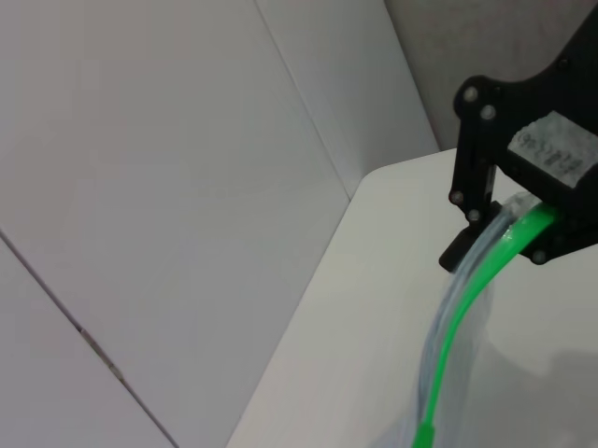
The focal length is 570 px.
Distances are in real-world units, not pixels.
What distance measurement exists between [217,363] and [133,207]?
6.00 inches

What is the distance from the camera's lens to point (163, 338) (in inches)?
17.37

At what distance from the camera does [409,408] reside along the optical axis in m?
0.415

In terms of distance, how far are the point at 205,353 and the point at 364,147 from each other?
41.1cm

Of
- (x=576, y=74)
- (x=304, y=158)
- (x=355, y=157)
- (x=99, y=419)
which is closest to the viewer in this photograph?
(x=576, y=74)

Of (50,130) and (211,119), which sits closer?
(50,130)

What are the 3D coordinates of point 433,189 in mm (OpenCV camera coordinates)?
(162, -42, 659)

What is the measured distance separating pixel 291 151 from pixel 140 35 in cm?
21.7

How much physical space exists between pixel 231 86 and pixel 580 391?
0.392m

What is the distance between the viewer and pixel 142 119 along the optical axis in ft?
1.494

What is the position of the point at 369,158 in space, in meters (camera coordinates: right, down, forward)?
(0.107, -0.095, 0.790)

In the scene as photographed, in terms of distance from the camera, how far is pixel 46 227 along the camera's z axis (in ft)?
1.228

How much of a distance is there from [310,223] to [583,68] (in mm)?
470

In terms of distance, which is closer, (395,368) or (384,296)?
(395,368)

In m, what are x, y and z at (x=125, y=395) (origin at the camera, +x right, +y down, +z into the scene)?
(-0.118, 0.119, 0.404)

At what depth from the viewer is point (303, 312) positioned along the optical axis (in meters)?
0.576

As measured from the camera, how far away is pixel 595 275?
0.430 metres

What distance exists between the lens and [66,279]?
0.381 meters

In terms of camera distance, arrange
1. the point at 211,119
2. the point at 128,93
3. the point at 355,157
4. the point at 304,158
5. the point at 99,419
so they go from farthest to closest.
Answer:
the point at 355,157
the point at 304,158
the point at 211,119
the point at 128,93
the point at 99,419

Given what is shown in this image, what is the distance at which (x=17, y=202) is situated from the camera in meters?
0.360

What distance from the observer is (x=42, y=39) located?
1.285 ft

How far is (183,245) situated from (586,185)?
0.343 metres
